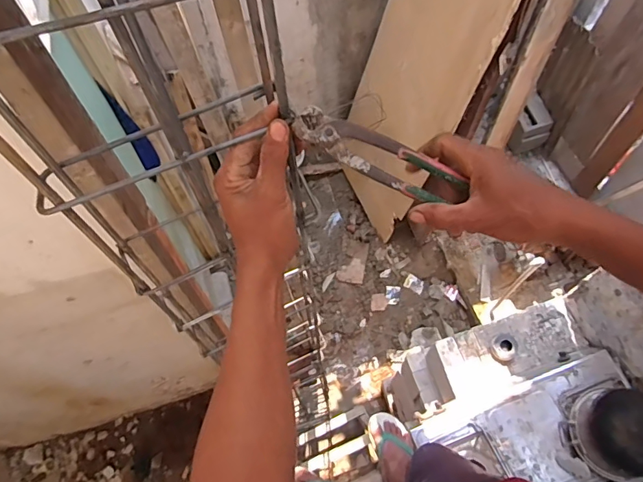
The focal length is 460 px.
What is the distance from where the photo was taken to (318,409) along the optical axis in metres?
2.388

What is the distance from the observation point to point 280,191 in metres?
0.419

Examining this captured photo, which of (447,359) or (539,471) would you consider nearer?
(539,471)

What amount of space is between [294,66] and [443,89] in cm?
96.5

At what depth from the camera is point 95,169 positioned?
27.67 inches

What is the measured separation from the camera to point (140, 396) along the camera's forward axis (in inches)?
85.86

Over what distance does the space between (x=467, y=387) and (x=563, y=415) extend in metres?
0.302

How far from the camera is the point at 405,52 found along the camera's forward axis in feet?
7.453

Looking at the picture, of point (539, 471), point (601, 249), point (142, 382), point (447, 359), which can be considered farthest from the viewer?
point (142, 382)

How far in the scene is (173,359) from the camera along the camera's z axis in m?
1.978

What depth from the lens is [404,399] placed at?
2.060 metres

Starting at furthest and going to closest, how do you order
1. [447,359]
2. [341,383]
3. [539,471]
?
1. [341,383]
2. [447,359]
3. [539,471]

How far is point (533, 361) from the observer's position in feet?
5.267

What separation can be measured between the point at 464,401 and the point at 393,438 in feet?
1.069

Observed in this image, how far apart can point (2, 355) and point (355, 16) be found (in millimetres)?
2163

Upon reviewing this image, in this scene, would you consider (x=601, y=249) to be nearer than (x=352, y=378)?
Yes

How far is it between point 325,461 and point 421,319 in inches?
37.56

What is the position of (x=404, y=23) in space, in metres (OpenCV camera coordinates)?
(0.398, -1.038, 2.205)

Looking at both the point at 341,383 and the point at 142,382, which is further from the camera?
the point at 341,383

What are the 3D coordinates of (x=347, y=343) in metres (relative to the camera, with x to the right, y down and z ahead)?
(0.154, 0.602, 2.686)

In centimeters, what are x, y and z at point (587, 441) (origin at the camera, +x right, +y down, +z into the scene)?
(75.6, 57.1, 127.3)

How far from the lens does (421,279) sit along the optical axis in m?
2.876

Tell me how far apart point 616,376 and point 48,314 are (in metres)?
1.745
